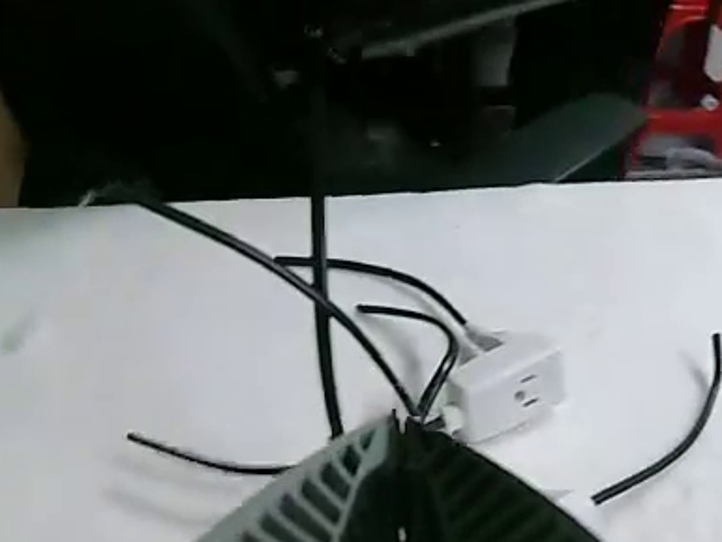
What's the depth to the spot at pixel <557, 113> in centimeters? Answer: roughly 73.0 cm
What's the depth to the spot at pixel <460, 278> in centimeters? Answer: roughly 44.4 cm
What's the depth to the spot at pixel <150, 471> in centimeters? Answer: roughly 34.6 cm
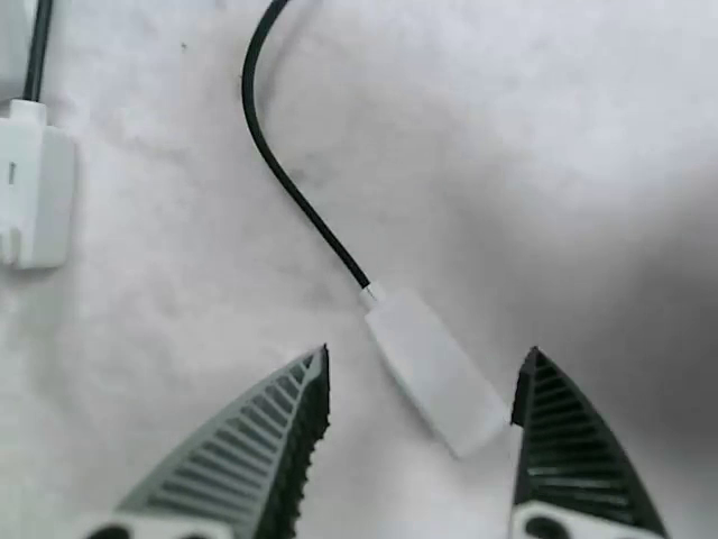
What's the depth to the spot at pixel <316, 215> in centimeters? Answer: roughly 17.4 cm
What's the depth to the spot at pixel <0, 257> in centimeters? Answer: roughly 16.6 cm
What's the depth to the spot at pixel <701, 460> in centimeters? Answer: roughly 16.1 cm
